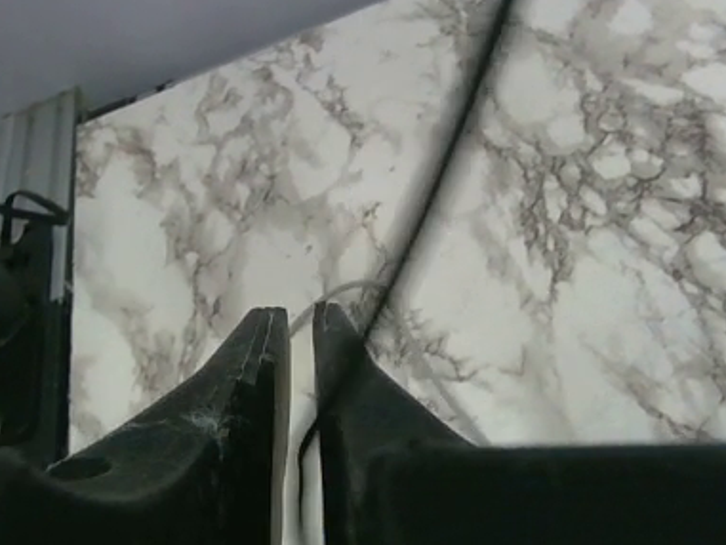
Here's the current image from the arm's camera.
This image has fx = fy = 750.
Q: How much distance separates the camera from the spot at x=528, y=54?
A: 549mm
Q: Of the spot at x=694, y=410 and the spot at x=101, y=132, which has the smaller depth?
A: the spot at x=694, y=410
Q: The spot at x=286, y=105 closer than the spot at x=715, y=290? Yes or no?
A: no
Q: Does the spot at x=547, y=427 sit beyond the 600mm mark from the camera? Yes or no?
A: no
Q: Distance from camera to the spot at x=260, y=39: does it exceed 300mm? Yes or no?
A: yes
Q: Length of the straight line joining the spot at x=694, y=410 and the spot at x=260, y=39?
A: 527mm
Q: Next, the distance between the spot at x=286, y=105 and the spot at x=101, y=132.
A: 178mm
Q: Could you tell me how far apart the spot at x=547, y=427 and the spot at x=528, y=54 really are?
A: 302mm
